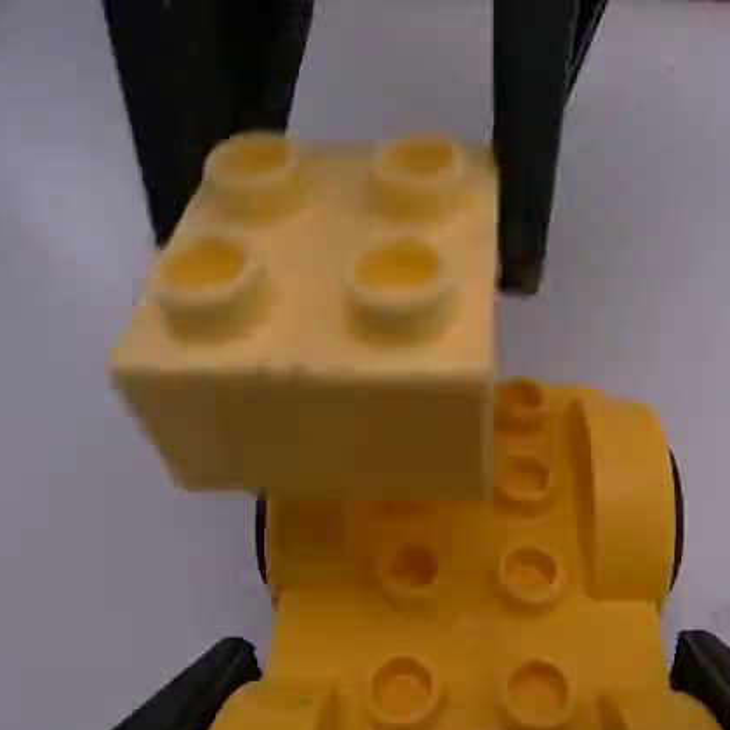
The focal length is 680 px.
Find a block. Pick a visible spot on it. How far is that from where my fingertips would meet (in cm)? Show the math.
Where the fingertips would meet: pixel (472, 675), depth: about 9.5 cm
Block: pixel (301, 355), depth: about 5.7 cm
Forward = object depth - fingertip depth = 5.7 - 9.5 = -3.8 cm
Right of the fingertips: about -1.4 cm
Down from the fingertips: about -4.1 cm
Total distance = sqrt(forward^2 + right^2 + down^2) = sqrt((-3.8)^2 + (-1.4)^2 + (-4.1)^2) = 5.8 cm
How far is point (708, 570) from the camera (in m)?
0.121
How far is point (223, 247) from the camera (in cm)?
6.1
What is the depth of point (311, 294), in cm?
6.0
